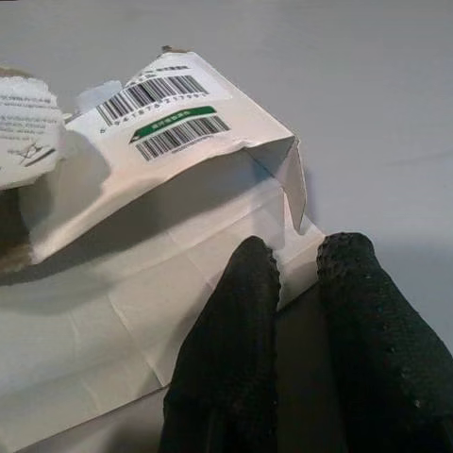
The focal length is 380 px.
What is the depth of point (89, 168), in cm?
10.4
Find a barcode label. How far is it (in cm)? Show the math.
Position in the image: (179, 136)
Edges: (140, 151), (222, 120)
Apparent span = √((222 − 140)² + (151 − 120)²) = 88 px
Real span ≈ 2.6 cm
Depth = focal length × real span ÷ apparent span = 380 × 2.6 ÷ 88 = 11.2 cm
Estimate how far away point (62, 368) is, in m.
0.088
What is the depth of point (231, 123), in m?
0.114
